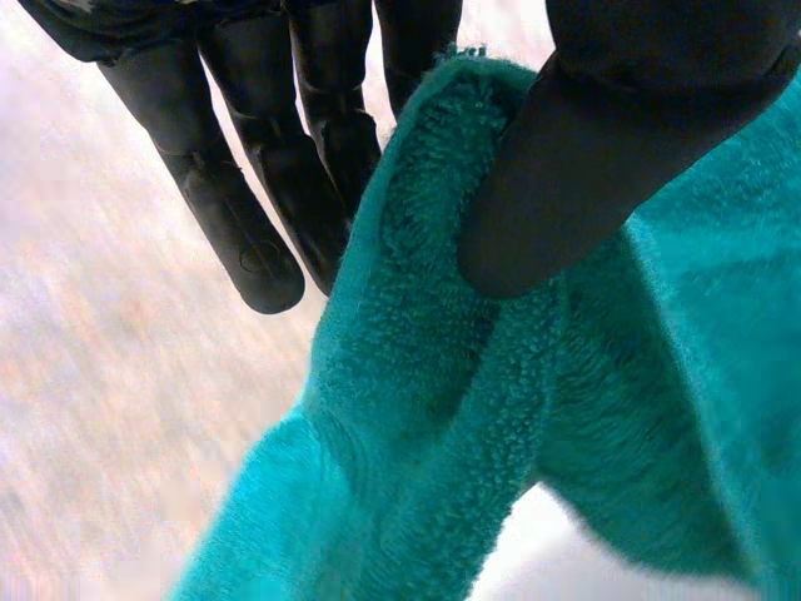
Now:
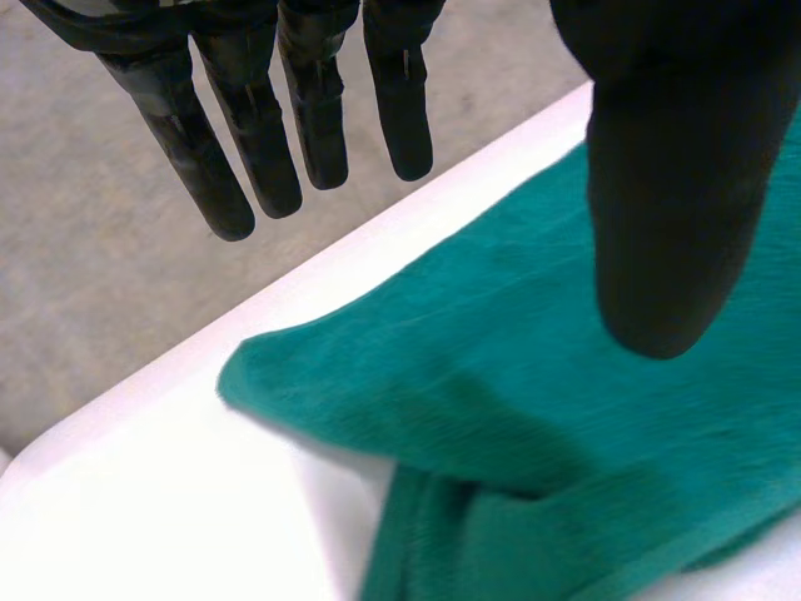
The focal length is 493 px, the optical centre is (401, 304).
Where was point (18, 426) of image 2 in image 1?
out of view
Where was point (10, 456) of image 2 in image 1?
out of view
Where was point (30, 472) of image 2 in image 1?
out of view
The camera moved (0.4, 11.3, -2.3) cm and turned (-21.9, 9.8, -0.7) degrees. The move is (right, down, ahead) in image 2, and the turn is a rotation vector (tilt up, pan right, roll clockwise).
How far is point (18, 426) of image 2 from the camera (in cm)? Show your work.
Match in image 1: out of view, so can't triangulate
Depth by eye: about 61.4 cm
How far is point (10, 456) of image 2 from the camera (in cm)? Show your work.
Match in image 1: out of view, so can't triangulate
Depth by eye: about 61.4 cm
